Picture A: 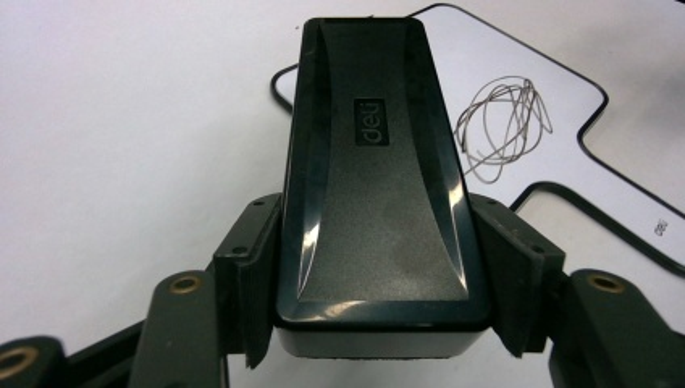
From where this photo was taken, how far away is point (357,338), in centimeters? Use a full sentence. Relative to the camera, point (357,338) sits at a depth of 7.3 centimetres.
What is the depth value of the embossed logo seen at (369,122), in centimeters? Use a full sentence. The range from the camera to the embossed logo seen at (369,122) is 9.9 centimetres.
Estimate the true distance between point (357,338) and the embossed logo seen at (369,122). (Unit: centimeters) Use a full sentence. The embossed logo seen at (369,122) lies at a distance from point (357,338) of about 5.7 centimetres.
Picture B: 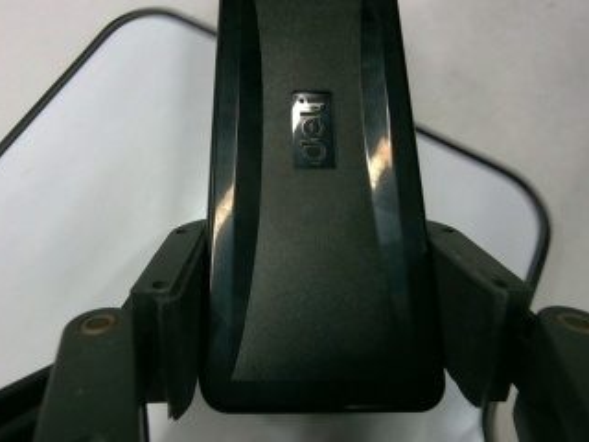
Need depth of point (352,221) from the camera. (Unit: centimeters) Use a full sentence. Point (352,221) lies at roughly 8.2 centimetres from the camera.
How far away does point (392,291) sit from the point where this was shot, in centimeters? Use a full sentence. The distance between the lens and point (392,291) is 7.9 centimetres.
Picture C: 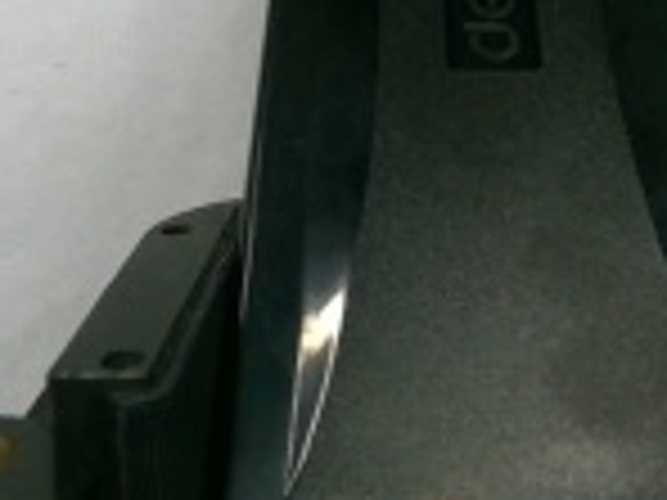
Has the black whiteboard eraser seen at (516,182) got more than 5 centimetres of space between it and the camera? yes
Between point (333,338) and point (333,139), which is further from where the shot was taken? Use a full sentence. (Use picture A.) Of point (333,139) and point (333,338), the camera is farther from point (333,139).
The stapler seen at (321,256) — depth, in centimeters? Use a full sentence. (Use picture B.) The stapler seen at (321,256) has a depth from the camera of 8.0 centimetres.
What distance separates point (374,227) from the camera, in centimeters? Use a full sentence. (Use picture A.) The depth of point (374,227) is 8.1 centimetres.
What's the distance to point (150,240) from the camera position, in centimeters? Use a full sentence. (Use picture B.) The distance between the camera and point (150,240) comes out to 11.6 centimetres.
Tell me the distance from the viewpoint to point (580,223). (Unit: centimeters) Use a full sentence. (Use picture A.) The image puts point (580,223) at a depth of 19.3 centimetres.
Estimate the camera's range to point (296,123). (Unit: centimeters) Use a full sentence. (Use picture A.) The camera sees point (296,123) at a depth of 9.7 centimetres.
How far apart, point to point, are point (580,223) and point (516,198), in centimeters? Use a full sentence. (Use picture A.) The estimated distance from point (516,198) to point (580,223) is 4.0 centimetres.
